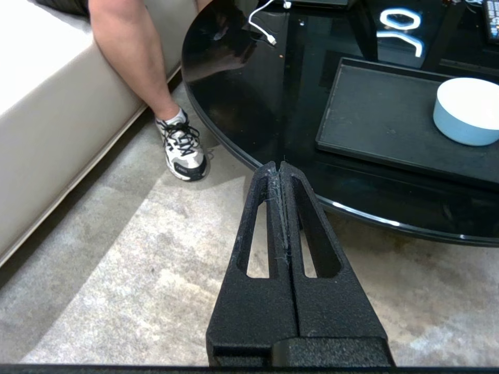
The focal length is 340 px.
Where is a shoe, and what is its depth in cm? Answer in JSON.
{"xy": [183, 151], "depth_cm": 98.4}
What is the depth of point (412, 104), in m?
0.56
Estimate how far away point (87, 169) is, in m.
0.94
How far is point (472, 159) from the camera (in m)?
0.49
